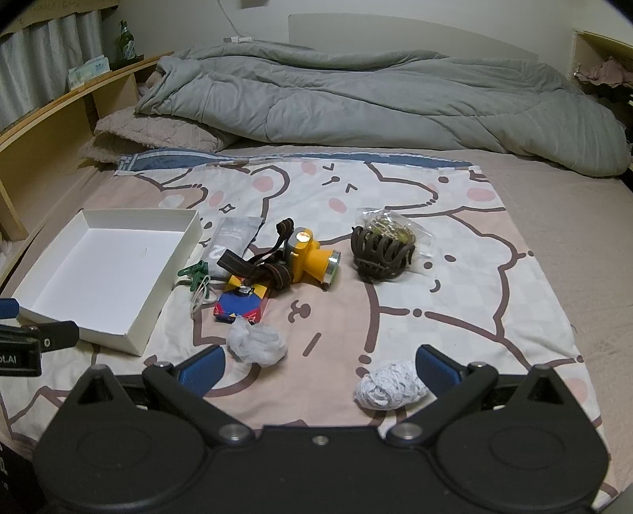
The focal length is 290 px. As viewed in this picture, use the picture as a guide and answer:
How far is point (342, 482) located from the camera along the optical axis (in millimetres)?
42

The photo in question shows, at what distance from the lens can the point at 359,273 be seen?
42.4 centimetres

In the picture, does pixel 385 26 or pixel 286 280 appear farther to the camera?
pixel 385 26

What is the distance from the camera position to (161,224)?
19.55 inches

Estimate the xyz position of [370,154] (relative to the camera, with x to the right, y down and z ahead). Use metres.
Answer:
(0.117, -0.294, 0.676)

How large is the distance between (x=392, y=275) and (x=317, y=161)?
0.334 m

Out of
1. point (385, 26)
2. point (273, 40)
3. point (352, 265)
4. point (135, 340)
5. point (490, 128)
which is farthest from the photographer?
point (273, 40)

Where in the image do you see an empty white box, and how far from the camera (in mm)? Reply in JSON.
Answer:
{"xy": [130, 336], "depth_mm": 297}

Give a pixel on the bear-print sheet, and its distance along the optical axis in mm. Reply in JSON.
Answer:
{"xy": [455, 301], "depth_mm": 378}

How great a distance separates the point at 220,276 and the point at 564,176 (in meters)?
1.014

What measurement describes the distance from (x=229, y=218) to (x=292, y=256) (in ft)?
0.637

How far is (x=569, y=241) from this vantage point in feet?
1.520

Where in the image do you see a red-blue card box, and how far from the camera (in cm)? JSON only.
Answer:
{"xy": [241, 305], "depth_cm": 36.7}

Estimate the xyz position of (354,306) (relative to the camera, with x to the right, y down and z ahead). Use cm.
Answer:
(4.0, 4.1, 38.0)

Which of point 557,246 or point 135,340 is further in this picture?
point 557,246

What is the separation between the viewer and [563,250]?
0.445 meters

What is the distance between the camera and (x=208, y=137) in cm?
73.9

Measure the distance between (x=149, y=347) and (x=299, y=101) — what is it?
738 mm

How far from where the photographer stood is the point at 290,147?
767mm

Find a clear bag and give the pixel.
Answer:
(391, 229)

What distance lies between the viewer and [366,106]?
72.4 cm
